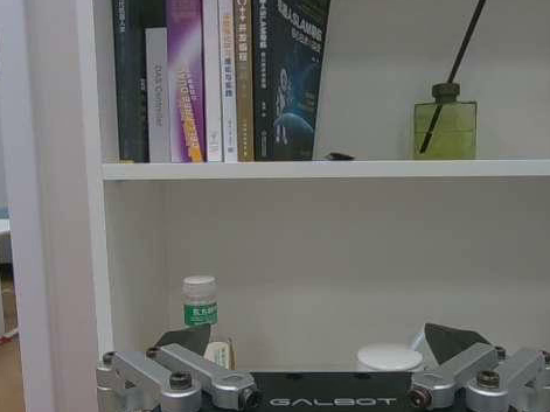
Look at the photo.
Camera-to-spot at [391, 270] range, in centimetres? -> 76.5 cm
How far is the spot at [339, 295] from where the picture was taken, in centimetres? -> 77.2 cm
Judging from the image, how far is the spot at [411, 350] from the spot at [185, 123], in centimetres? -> 38.0 cm
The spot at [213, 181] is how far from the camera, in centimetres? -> 76.3 cm
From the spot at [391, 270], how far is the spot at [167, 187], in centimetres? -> 38.7 cm
